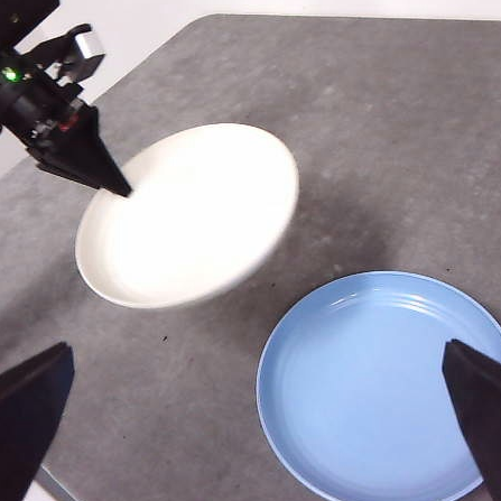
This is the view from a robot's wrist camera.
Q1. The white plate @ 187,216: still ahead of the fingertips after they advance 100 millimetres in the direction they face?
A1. yes

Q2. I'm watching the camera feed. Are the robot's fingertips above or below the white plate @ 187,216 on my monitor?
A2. below

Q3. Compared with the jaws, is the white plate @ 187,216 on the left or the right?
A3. left

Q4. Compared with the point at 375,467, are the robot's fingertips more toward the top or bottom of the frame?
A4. top

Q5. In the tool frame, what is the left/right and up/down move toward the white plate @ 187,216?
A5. left: 60 millimetres / down: 69 millimetres

